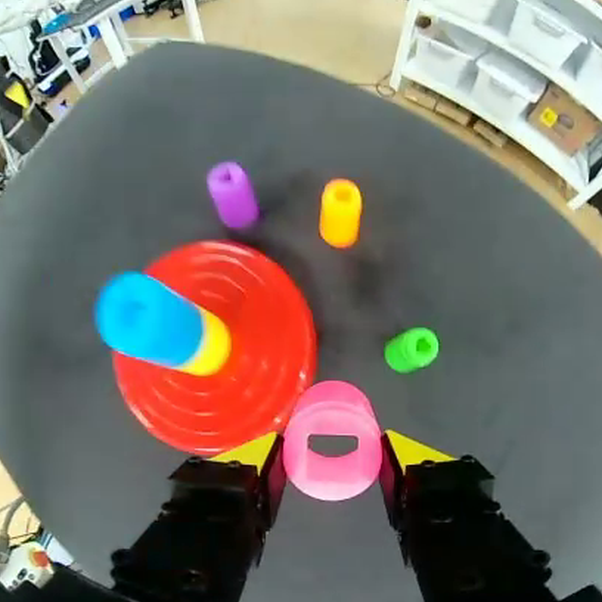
Compared with the purple cylinder at (x=227, y=179), does the green cylinder at (x=410, y=351) have more room between it and the photo's bottom edge? Return JSON. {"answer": "no"}
If the purple cylinder at (x=227, y=179) and the orange cylinder at (x=341, y=201) were both pushed rightward across the camera's view, which of the purple cylinder at (x=227, y=179) or the orange cylinder at (x=341, y=201) would be in the lead? Return JSON. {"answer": "the orange cylinder"}
If this were one lens of a stereo pair, which would show the larger disparity between left and right images: the purple cylinder at (x=227, y=179) or the pink cylinder at (x=332, y=407)? Return JSON. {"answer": "the pink cylinder"}
